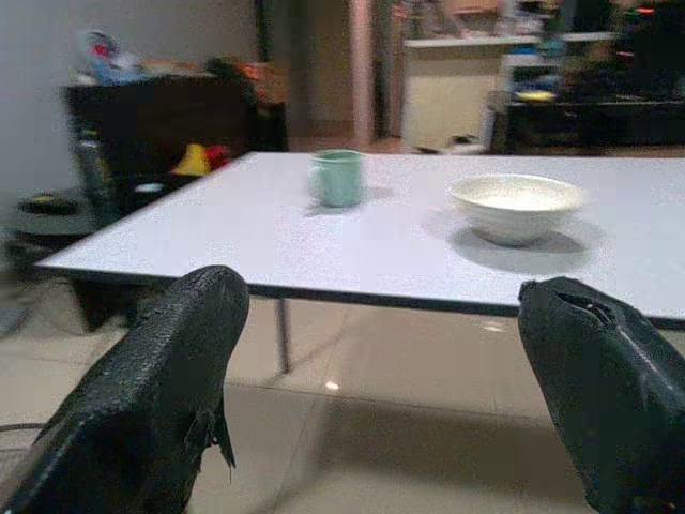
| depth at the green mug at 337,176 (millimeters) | 635 |
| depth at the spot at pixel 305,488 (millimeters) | 885 |
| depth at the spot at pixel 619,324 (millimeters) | 71 |
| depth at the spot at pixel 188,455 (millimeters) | 70 |
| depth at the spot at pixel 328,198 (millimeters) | 657 |
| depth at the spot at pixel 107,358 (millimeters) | 66 |
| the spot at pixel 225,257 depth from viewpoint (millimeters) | 519 |
